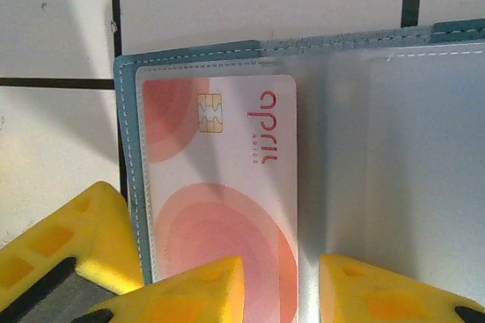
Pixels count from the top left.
1. If the card holder at <431, 159> were pushed to the left in the image, would it end up nearer the photo's centre?
[A] yes [B] no
A
2. Which way should a virtual pan shift the view, left or right, so that the card holder at <431, 159> drifts toward the edge?
[A] right [B] left
B
